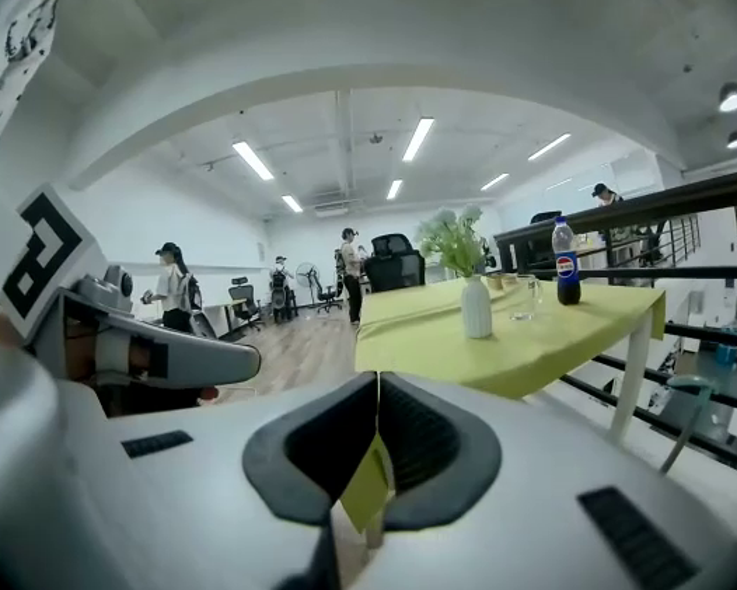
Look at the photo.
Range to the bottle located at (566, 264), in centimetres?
40.9
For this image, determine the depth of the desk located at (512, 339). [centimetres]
34.9
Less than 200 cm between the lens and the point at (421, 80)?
Yes
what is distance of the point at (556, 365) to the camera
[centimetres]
25.8
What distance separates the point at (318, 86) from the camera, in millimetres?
961
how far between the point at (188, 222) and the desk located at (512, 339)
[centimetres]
470.3
